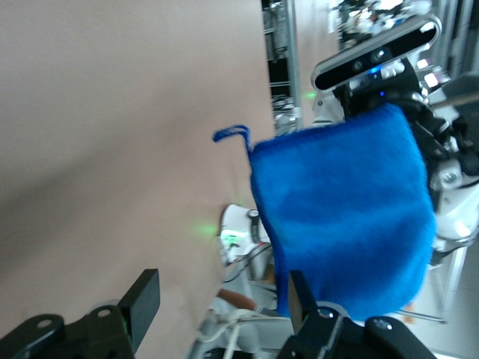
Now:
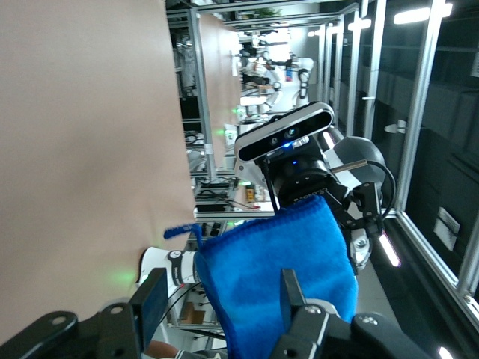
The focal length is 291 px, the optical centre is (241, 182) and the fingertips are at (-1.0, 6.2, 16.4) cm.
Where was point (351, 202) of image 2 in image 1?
[449, 137]
